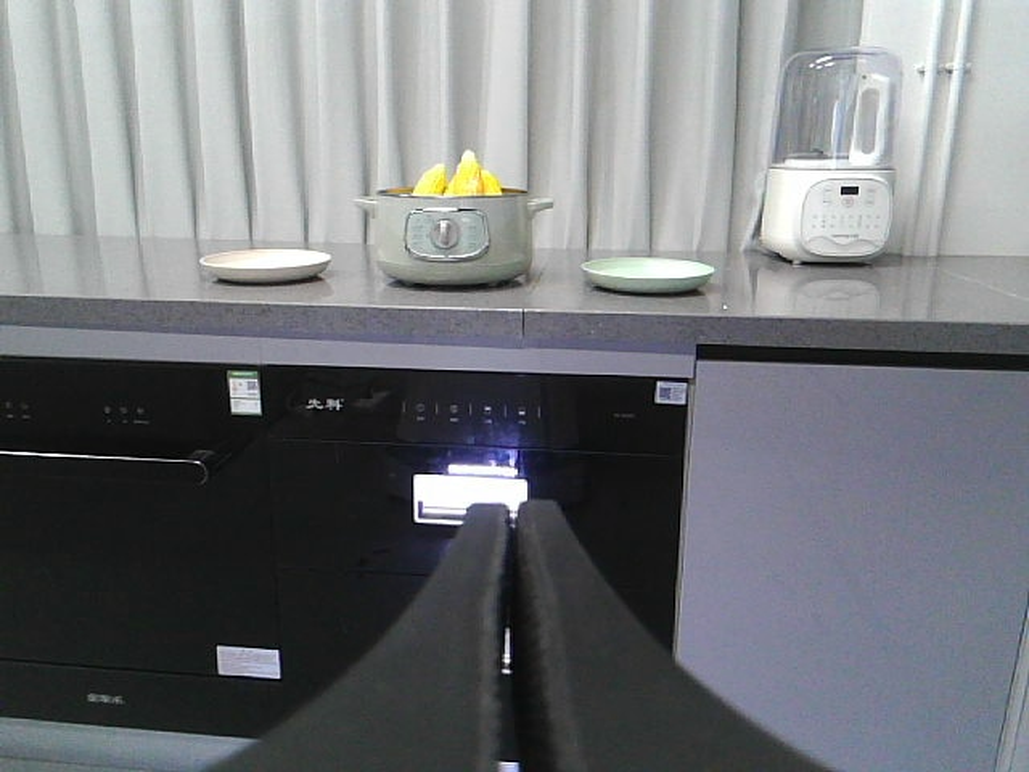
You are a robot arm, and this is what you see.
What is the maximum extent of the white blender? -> 0.36 m
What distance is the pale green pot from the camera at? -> 1.17 m
